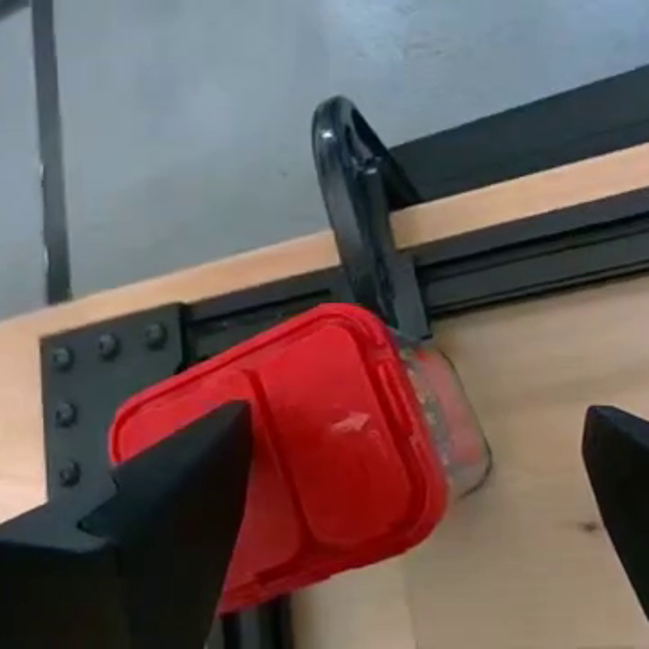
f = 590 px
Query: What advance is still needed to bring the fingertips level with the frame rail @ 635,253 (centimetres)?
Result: About 5.7 centimetres, forward only.
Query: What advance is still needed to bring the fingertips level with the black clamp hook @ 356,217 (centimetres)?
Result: About 6.7 centimetres, forward only.
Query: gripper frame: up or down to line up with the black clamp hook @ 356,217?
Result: The gripper should go up.
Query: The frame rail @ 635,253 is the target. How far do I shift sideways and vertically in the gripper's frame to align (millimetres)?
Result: The gripper should go 66 millimetres to the right and 22 millimetres up.
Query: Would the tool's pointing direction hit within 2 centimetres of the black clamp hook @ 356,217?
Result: Nope.
